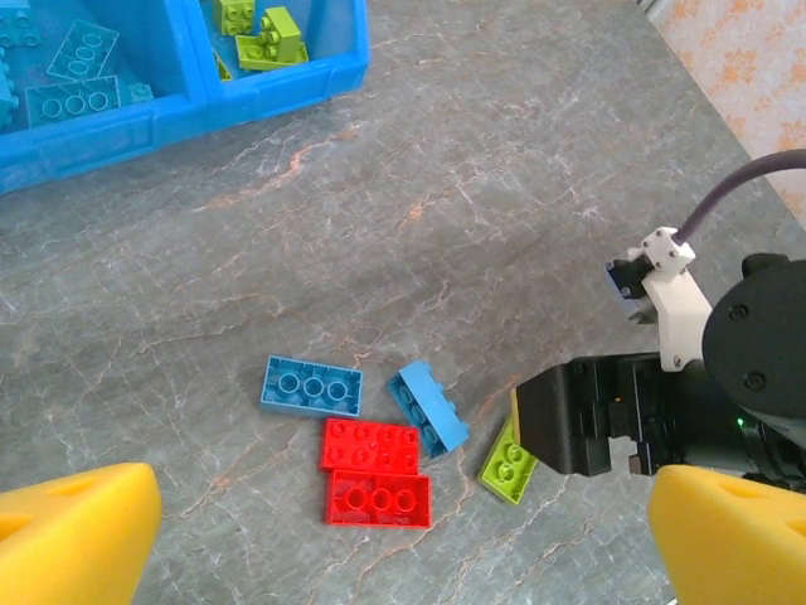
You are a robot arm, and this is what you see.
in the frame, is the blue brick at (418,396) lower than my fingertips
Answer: No.
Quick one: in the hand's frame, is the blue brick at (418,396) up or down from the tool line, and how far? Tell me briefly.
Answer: It's 13.4 centimeters down in the gripper's frame.
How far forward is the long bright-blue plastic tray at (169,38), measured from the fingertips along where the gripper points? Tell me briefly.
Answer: About 29.9 centimeters along the axis.
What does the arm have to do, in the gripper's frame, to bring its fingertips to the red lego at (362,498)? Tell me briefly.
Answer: Move 2.5 centimeters left, 16.8 centimeters down and 15.2 centimeters forward.
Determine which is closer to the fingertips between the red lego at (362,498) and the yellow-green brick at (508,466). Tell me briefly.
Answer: It's the red lego.
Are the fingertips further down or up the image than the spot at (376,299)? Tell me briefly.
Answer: The fingertips are further down in the image.
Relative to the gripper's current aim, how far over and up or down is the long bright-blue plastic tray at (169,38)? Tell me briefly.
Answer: Go 15.7 centimeters left and 8.9 centimeters up.
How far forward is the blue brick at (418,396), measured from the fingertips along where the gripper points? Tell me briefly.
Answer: Around 21.1 centimeters to go.
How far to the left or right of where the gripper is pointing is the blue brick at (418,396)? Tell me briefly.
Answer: Just about 1.1 centimeters right.
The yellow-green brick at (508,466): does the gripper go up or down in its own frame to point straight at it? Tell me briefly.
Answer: Shift down.
